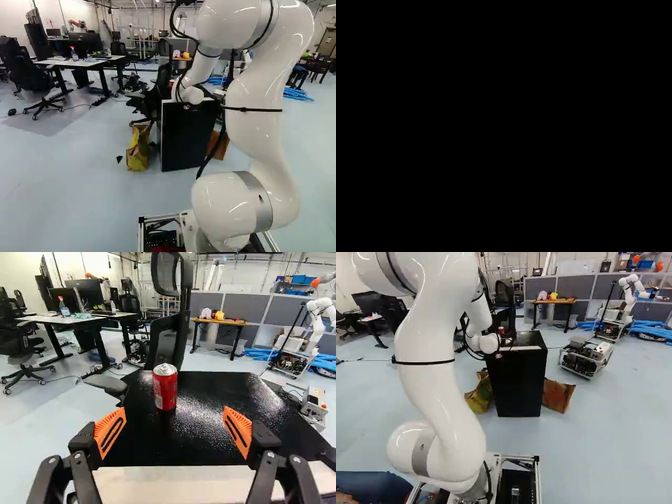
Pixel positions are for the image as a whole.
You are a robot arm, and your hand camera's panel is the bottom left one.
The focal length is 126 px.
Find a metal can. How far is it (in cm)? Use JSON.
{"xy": [165, 391], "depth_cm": 28.0}
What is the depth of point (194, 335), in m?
2.96
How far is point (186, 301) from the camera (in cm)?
55.5
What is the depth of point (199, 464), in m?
0.22
